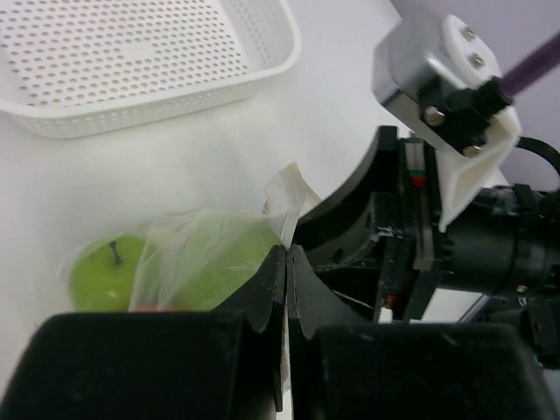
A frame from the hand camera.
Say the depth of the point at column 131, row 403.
2.9 cm

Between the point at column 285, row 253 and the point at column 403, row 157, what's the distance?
7.6 cm

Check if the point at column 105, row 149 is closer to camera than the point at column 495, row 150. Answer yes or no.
no

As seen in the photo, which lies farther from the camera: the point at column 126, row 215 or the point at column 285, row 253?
the point at column 126, row 215

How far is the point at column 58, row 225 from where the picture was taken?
33.1 cm

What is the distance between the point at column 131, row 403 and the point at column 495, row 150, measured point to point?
13.0 cm

